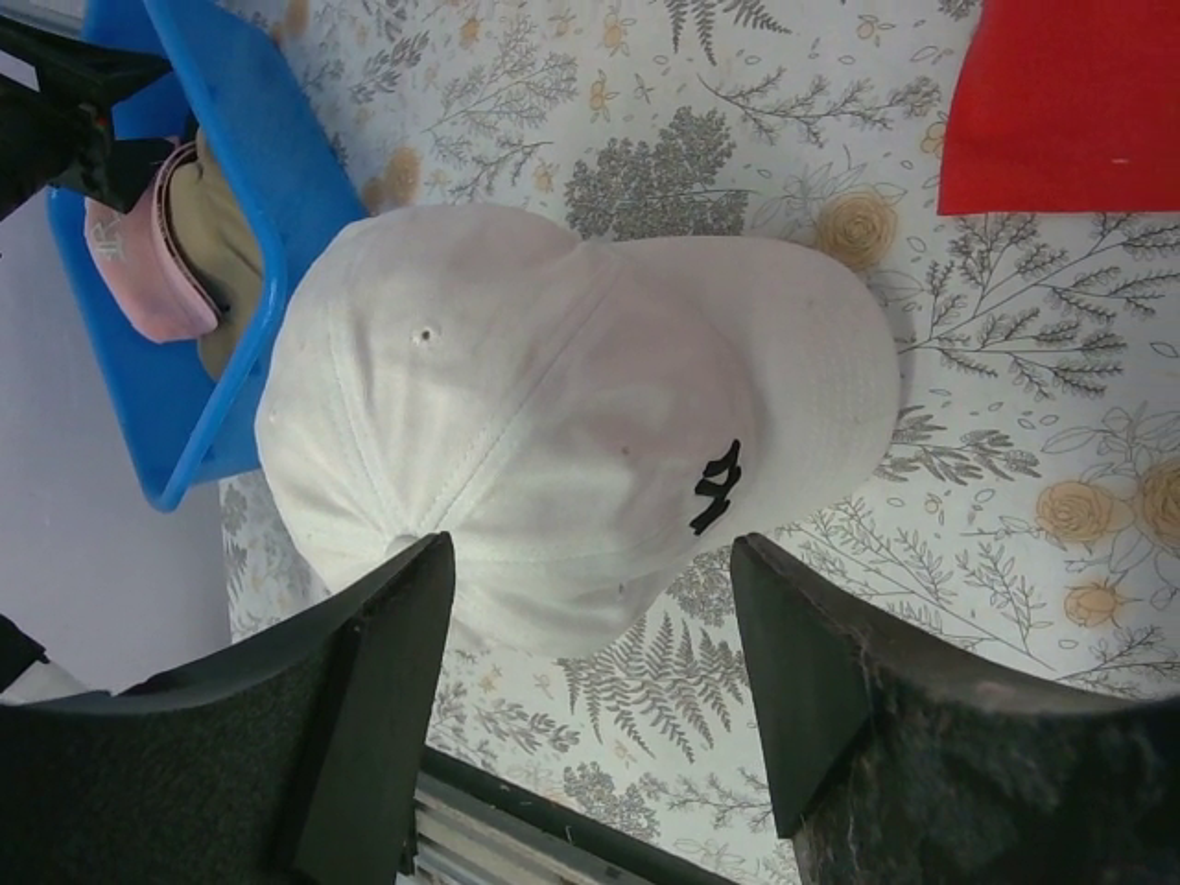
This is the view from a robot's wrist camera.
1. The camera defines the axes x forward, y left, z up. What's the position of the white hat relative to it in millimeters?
225, 1, 13
